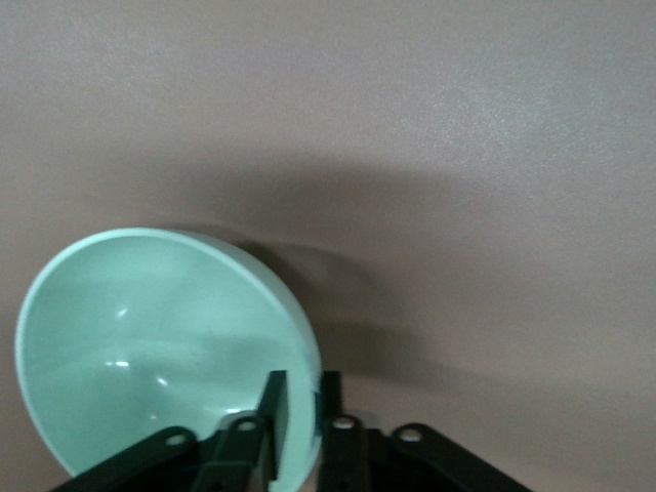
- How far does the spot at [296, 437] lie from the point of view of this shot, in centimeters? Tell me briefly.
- 17.0 centimetres from the camera.
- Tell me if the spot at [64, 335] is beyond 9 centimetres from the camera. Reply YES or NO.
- YES.
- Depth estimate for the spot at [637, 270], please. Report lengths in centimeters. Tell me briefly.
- Close to 16.3 centimetres.
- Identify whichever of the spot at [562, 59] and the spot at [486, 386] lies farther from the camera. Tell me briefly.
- Farther: the spot at [486, 386]
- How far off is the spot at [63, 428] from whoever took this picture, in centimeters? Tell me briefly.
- Maybe 17.5 centimetres.
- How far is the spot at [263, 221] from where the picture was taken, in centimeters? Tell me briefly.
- Approximately 18.8 centimetres.
